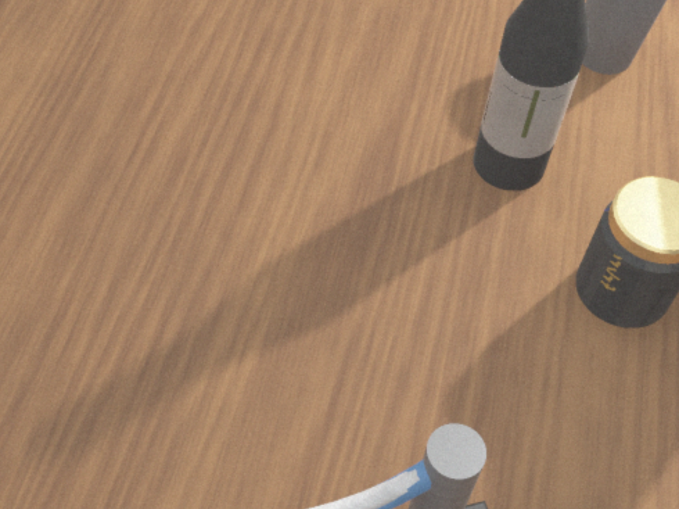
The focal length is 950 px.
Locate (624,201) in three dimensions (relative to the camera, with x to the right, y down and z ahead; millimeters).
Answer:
(193, -35, 649)

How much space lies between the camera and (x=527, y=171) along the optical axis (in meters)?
0.758

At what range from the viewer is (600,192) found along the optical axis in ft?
2.561

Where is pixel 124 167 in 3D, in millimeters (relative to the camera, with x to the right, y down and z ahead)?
(-174, -70, 773)

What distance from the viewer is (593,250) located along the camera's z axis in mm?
677

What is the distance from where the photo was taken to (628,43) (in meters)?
0.826

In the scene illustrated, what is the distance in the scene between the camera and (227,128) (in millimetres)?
803

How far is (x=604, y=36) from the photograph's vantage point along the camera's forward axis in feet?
2.705

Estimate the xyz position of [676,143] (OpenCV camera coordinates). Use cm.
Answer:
(28.7, -9.4, 81.6)

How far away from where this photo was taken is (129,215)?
745 mm

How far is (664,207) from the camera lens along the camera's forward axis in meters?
0.648

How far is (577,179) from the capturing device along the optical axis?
0.787 metres
